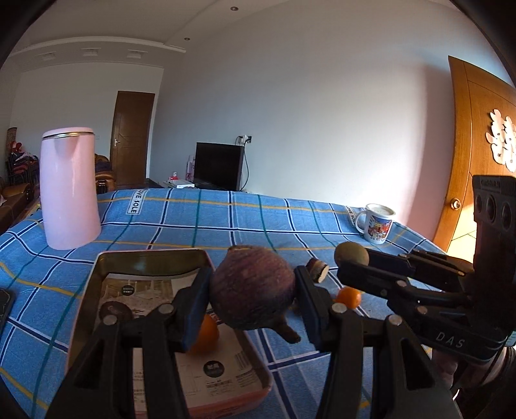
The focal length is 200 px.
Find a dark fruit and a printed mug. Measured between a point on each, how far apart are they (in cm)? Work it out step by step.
Dark fruit: at (251, 287), depth ≈ 9.0 cm
Printed mug: at (379, 216), depth ≈ 46.0 cm
Difference in the image plane ≈ 34.9 cm
Depth difference = 46.0 - 9.0 = 37.0 cm
Total distance = √(difference in the image plane² + depth difference²) = √(34.9² + 37.0²) = 50.9 cm
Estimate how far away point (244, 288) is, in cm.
9.0
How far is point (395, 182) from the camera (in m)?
0.979
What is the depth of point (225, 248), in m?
0.359
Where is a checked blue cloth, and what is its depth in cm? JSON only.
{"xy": [226, 217], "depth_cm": 45.5}
